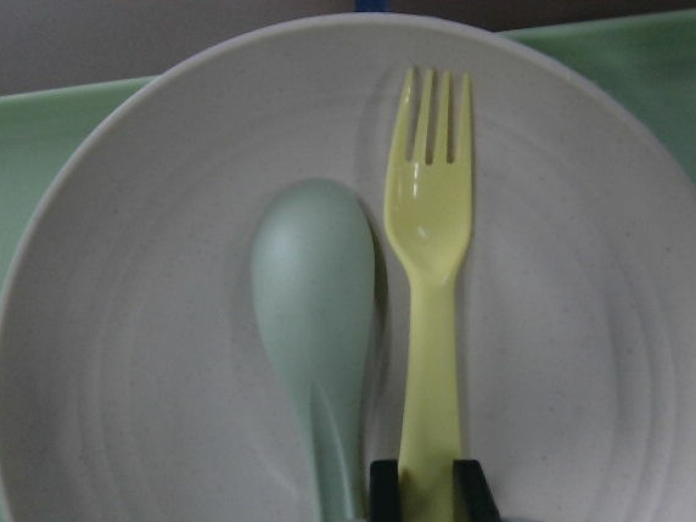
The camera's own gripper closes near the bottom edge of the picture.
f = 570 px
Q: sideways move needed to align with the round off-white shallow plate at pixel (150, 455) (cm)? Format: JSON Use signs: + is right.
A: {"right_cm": -8.4}
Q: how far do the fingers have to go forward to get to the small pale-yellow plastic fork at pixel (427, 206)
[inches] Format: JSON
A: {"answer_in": 0.4}
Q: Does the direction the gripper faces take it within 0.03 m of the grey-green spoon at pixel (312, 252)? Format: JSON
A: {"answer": false}
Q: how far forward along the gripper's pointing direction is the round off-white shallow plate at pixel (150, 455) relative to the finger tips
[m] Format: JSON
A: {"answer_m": 0.014}
